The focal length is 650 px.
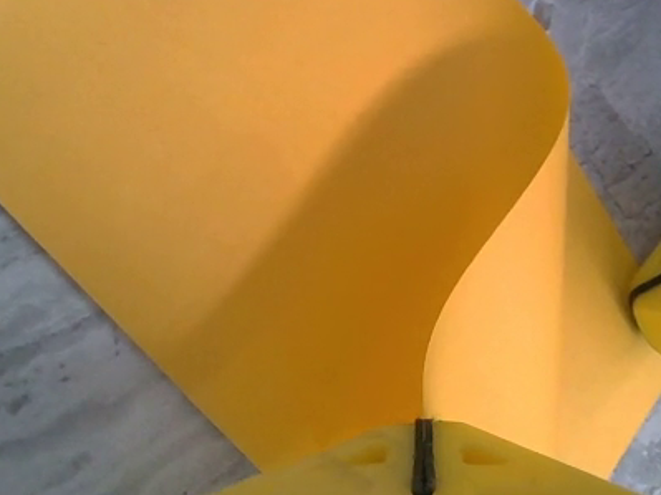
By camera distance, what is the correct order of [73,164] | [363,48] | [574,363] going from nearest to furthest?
[73,164], [363,48], [574,363]

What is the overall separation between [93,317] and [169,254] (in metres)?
0.014

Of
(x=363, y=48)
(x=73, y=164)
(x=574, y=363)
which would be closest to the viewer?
(x=73, y=164)

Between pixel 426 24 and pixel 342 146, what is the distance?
0.105 feet

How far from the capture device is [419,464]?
7.5 cm

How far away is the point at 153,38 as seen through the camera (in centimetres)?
10.5

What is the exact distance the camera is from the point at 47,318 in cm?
10.0

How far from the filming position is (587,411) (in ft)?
0.482

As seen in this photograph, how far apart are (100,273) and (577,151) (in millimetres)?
105

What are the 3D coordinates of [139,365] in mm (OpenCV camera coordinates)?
(-29, 18, 105)

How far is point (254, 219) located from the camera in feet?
0.368

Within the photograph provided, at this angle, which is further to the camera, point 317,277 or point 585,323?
point 585,323

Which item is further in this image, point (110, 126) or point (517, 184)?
point (517, 184)

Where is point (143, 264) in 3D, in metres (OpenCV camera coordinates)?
(-0.029, 0.002, 0.105)

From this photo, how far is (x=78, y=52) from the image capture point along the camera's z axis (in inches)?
3.95

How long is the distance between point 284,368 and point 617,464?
0.302 ft

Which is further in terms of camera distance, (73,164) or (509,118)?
(509,118)

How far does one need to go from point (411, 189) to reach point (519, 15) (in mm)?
48

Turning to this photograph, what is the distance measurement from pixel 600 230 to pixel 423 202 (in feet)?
0.170

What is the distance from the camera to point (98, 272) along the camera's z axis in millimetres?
102

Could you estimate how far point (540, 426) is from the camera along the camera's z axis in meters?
0.138

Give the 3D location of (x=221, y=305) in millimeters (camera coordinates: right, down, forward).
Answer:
(-18, 9, 110)

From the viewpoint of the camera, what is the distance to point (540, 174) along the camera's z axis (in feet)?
0.437
